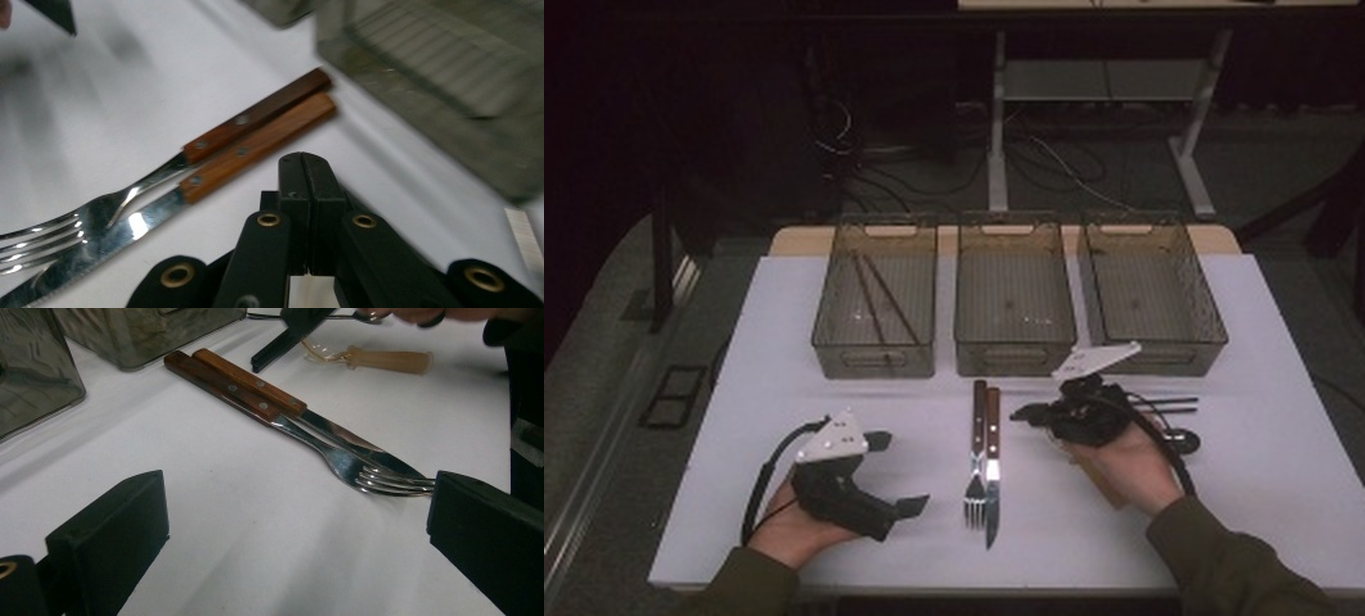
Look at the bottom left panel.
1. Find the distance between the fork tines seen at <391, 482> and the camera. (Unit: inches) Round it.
7 inches, roughly.
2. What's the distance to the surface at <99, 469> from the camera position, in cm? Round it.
The camera is 15 centimetres from the surface at <99, 469>.
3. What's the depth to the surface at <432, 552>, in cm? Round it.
15 centimetres, roughly.
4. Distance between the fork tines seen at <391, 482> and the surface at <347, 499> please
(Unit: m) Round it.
~0.03 metres
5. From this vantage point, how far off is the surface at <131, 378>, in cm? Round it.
Depth: 20 centimetres.
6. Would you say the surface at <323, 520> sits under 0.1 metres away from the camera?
Nope.
